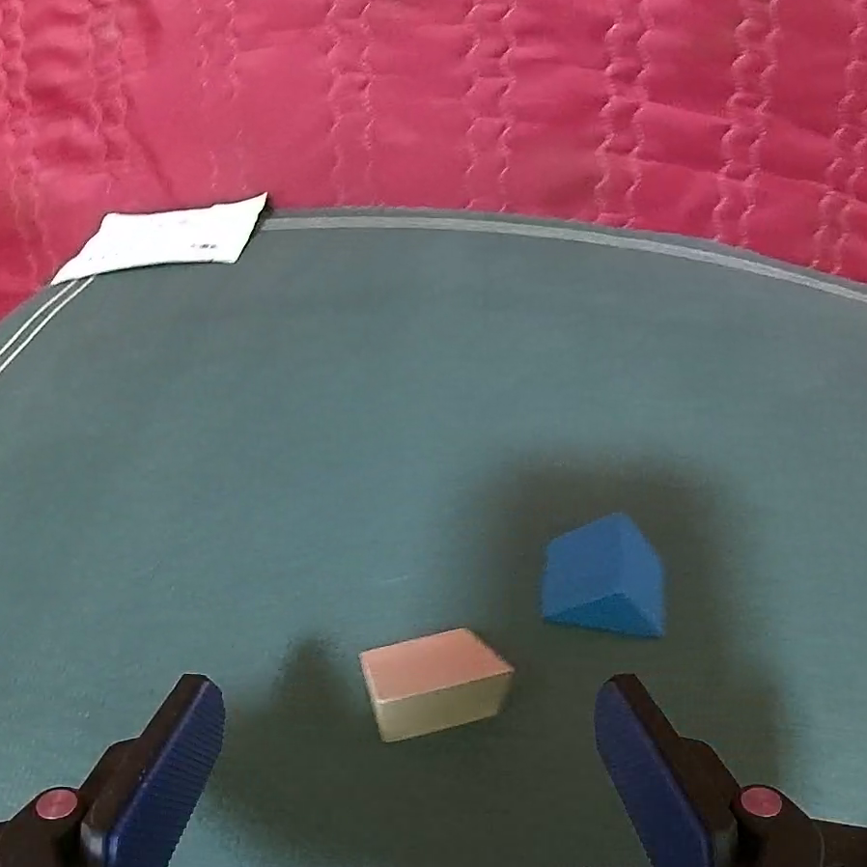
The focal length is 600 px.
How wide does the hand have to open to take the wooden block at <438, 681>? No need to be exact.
2 centimetres.
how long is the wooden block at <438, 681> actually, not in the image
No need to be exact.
3 centimetres.
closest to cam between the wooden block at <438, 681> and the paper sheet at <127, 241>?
The wooden block.
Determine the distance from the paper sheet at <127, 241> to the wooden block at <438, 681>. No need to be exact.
41 centimetres.
